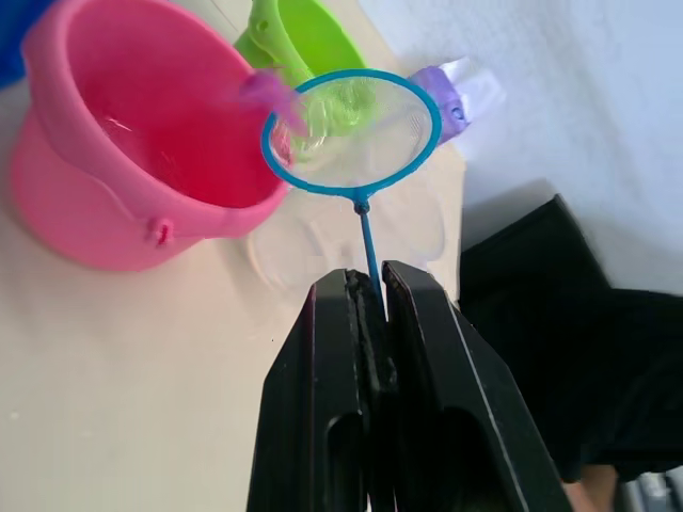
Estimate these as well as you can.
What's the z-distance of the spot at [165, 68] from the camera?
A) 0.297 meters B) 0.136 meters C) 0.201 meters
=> C)
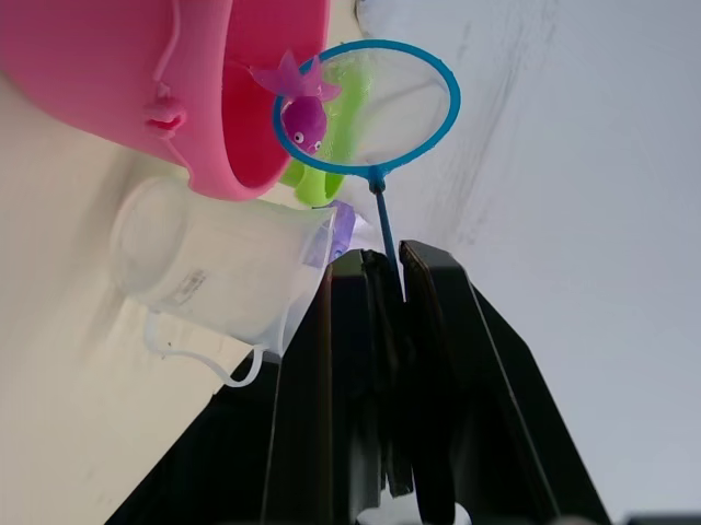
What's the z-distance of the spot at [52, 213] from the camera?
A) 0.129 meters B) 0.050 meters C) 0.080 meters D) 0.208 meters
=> D)
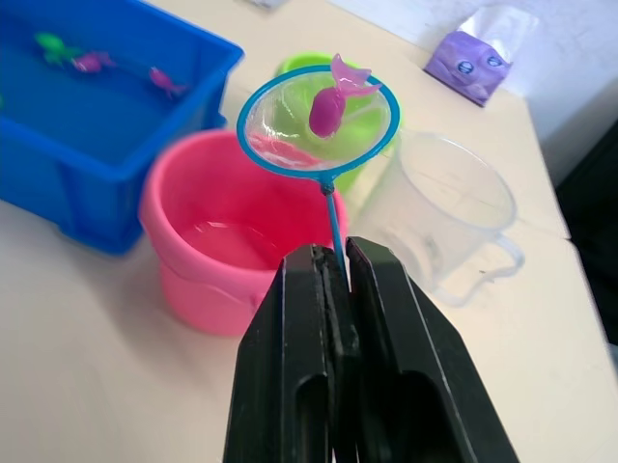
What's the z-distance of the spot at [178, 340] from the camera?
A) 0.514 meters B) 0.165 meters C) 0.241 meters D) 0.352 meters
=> C)
